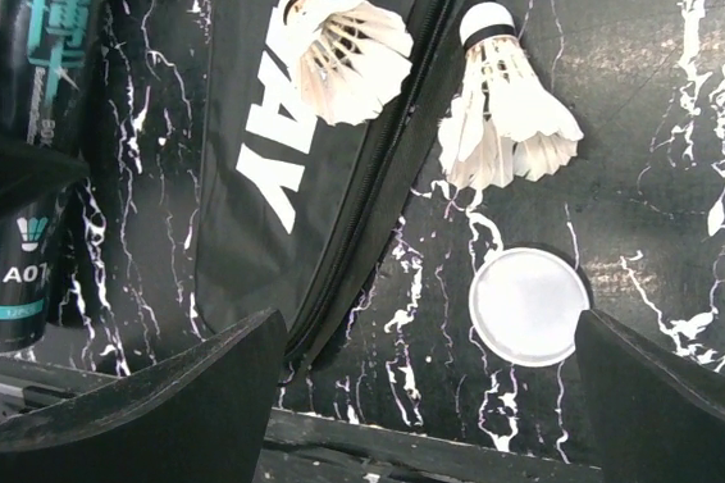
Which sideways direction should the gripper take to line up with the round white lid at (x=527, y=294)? right
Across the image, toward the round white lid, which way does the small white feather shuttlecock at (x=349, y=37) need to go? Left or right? right
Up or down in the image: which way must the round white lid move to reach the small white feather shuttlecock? up
